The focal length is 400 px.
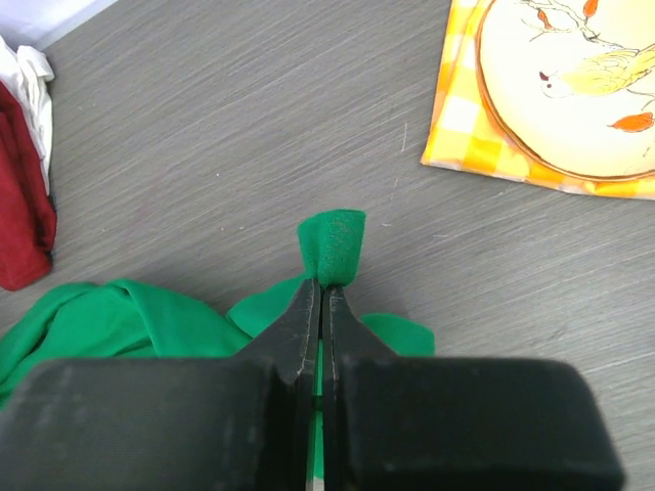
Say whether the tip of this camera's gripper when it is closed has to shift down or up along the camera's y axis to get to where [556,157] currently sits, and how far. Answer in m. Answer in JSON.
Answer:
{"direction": "up", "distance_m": 0.083}

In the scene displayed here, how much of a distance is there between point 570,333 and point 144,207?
423 millimetres

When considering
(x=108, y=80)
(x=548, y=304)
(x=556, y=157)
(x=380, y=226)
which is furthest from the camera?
(x=108, y=80)

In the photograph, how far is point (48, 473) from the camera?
1.13 inches

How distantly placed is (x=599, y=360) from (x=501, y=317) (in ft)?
0.243

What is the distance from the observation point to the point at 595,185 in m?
0.293

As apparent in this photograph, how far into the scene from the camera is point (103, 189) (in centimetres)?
45.4

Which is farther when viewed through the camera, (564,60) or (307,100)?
(307,100)

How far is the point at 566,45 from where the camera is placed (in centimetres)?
31.4

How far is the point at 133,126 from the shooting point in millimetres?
451

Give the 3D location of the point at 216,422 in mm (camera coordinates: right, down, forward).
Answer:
(-9, 14, 31)

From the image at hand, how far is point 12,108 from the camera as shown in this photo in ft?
1.479

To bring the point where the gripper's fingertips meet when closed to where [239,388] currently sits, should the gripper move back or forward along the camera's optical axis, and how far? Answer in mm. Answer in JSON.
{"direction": "back", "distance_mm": 116}

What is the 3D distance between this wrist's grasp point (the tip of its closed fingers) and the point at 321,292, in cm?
1.8

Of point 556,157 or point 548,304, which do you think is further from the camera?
point 548,304

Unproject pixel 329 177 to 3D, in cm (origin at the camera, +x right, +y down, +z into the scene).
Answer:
(0.0, -6.4, 37.8)

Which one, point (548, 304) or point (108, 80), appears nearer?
point (548, 304)

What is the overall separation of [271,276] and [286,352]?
306mm

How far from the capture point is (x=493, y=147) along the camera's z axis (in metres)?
0.311

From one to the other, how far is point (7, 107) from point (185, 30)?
0.718 ft

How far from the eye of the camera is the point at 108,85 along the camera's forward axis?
0.468 metres

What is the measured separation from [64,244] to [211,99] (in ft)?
0.792

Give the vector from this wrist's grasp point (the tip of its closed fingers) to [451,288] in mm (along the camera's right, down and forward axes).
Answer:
(106, 19, 186)

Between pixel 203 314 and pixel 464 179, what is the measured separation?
25.0cm

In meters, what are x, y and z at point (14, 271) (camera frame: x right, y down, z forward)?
(-0.355, 0.030, 0.447)

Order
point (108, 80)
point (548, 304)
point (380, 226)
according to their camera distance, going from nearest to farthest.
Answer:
1. point (548, 304)
2. point (380, 226)
3. point (108, 80)

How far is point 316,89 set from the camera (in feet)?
1.283
